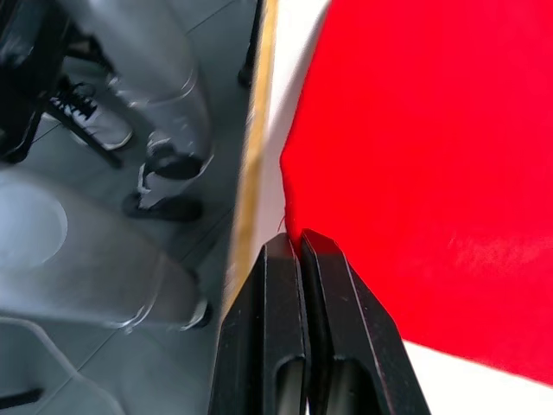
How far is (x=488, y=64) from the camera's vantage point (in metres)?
0.162

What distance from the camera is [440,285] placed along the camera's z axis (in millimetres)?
119

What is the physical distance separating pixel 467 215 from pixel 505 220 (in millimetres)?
17

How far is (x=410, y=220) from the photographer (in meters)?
0.126

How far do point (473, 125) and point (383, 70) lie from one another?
0.154ft

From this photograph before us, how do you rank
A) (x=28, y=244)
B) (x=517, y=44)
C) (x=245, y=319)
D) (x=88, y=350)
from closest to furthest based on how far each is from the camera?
1. (x=245, y=319)
2. (x=517, y=44)
3. (x=28, y=244)
4. (x=88, y=350)

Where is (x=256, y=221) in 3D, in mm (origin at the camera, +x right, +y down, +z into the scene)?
(-8, 6, 129)

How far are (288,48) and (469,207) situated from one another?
107 millimetres

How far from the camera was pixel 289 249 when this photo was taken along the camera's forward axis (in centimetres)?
8.1

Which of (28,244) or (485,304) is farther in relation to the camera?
(28,244)

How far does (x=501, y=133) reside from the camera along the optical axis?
5.91 inches

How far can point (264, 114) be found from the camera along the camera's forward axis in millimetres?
145

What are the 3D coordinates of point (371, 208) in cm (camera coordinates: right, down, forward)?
(3.5, 0.1, 12.4)

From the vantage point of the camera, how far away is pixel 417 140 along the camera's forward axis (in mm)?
139

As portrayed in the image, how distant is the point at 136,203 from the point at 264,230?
765 millimetres

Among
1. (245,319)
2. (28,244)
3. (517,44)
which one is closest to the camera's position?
(245,319)

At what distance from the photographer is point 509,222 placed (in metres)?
0.133

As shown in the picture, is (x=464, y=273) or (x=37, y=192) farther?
(x=37, y=192)

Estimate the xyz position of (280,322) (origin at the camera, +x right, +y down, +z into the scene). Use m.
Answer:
(0.001, 0.021, 0.061)

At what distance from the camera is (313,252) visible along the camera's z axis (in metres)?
0.077

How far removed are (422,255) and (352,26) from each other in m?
0.108

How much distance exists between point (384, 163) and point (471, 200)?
0.129 ft
